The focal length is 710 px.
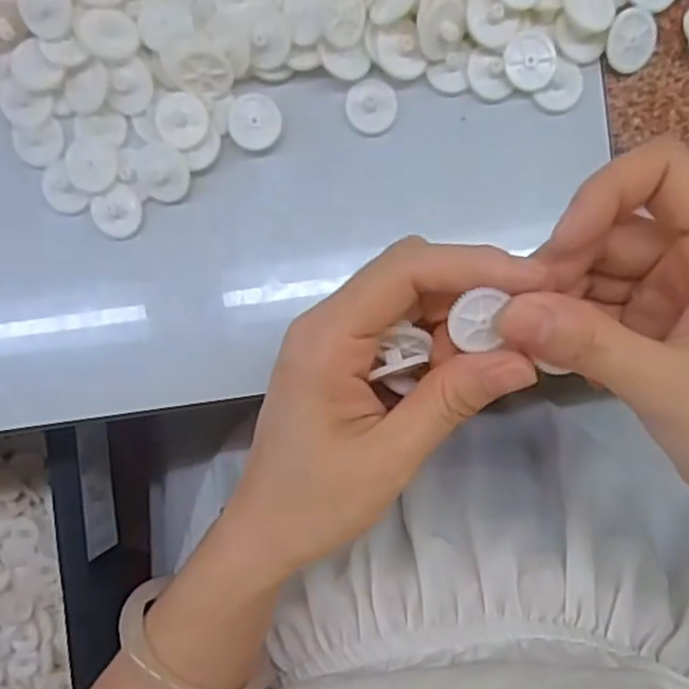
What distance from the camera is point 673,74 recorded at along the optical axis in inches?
11.97

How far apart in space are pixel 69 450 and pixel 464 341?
26.9 centimetres

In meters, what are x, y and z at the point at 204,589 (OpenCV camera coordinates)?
(-0.052, 0.093, 0.259)

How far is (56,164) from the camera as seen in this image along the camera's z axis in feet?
1.055

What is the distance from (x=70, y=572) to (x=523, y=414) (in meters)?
0.281

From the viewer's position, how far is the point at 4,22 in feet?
1.029

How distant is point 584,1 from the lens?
297 mm

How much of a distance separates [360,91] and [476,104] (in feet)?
0.155

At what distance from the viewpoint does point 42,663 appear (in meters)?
0.484

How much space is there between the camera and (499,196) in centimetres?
31.7

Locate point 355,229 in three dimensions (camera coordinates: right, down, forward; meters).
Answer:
(0.007, -0.047, 0.322)

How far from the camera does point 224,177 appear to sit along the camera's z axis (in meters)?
0.314

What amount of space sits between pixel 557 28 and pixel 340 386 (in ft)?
0.591

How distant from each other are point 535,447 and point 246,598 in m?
0.209

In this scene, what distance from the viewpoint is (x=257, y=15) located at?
1.005 ft

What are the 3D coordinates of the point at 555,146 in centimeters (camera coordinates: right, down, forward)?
(9.0, -8.0, 30.9)

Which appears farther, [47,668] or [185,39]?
[47,668]

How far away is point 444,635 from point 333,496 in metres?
0.108

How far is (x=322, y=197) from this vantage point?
1.047ft
